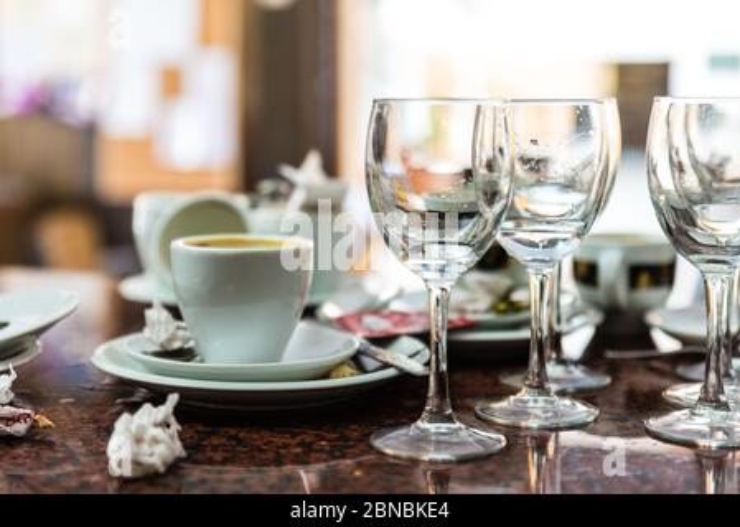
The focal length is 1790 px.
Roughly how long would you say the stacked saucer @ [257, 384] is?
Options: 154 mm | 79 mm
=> 154 mm
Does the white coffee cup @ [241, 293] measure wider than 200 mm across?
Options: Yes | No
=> No
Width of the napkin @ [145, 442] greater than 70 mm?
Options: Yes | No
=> No
